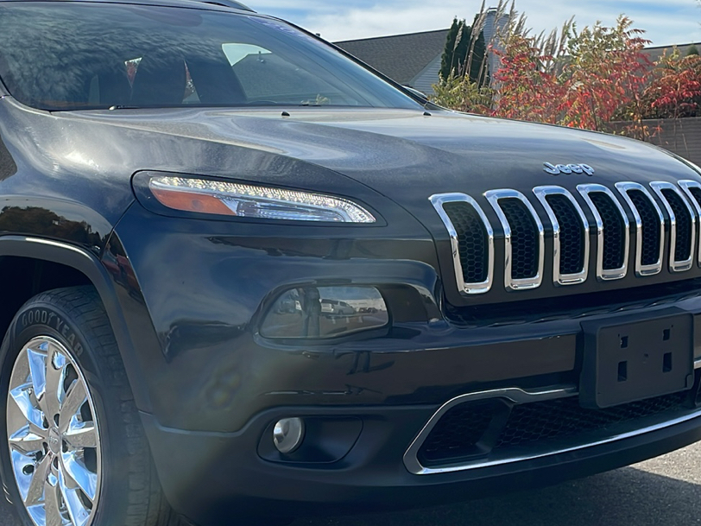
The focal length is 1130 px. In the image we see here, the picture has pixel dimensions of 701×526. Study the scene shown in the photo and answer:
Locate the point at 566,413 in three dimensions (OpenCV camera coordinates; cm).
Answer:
(53, 37, 284)

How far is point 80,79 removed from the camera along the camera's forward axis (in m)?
3.59

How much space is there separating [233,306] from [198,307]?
0.30 ft

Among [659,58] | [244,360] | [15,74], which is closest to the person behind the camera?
[244,360]

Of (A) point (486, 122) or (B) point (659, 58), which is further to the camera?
(B) point (659, 58)

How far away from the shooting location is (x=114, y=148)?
2.91 m

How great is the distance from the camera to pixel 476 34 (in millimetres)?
15471

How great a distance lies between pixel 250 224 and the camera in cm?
259

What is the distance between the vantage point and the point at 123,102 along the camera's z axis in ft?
11.7

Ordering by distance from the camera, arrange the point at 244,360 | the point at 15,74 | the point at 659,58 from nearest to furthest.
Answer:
the point at 244,360 → the point at 15,74 → the point at 659,58

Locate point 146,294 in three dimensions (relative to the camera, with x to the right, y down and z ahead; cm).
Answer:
(-48, 7, 264)

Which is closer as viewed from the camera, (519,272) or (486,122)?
(519,272)

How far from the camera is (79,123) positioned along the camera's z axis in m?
3.10

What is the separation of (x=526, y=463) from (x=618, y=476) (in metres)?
1.43

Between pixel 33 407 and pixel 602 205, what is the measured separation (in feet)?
5.37

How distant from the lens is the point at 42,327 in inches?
118

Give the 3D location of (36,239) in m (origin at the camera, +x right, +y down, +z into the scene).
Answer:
(-0.84, -0.06, 2.99)

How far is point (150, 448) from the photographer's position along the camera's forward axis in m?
2.70

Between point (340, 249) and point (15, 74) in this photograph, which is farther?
point (15, 74)

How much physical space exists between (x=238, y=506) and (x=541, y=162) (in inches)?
46.2

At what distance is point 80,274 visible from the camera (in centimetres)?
307

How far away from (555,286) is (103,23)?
2.00m

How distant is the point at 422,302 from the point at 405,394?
215mm
